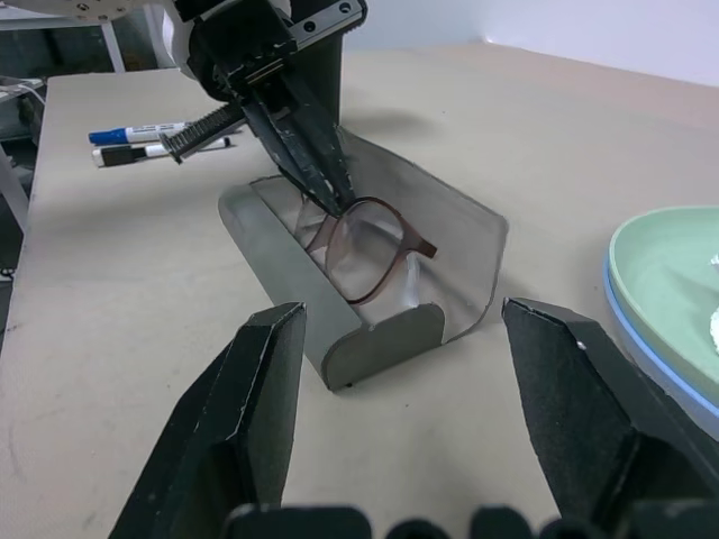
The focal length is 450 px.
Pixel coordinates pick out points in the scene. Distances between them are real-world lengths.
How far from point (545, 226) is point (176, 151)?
0.217 m

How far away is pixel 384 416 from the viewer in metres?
0.165

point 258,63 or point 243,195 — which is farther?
point 243,195

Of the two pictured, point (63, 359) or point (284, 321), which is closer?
point (284, 321)

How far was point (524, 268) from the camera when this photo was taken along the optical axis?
23.9cm

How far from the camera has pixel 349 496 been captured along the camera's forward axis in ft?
0.458

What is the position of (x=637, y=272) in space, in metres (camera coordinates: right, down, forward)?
(0.137, 0.001, 0.211)

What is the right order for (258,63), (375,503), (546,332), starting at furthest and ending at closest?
1. (258,63)
2. (375,503)
3. (546,332)

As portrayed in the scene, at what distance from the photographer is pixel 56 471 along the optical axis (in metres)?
0.148

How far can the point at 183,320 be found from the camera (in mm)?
210

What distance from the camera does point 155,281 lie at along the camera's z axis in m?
0.237

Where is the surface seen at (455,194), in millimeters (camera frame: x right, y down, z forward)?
(44, -32, 188)

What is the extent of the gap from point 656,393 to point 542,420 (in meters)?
0.022

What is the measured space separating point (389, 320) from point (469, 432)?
0.162 feet

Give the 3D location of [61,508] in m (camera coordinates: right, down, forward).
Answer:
(-0.092, 0.075, 0.138)

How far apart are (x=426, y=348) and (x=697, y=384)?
9.4 cm

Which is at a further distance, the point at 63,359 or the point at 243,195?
the point at 243,195

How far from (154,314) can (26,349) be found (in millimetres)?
54

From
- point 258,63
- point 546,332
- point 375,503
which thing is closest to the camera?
point 546,332

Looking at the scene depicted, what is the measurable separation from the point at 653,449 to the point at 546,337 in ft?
0.086

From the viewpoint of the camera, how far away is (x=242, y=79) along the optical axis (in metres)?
0.186

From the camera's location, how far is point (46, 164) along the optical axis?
373mm

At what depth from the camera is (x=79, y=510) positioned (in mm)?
137
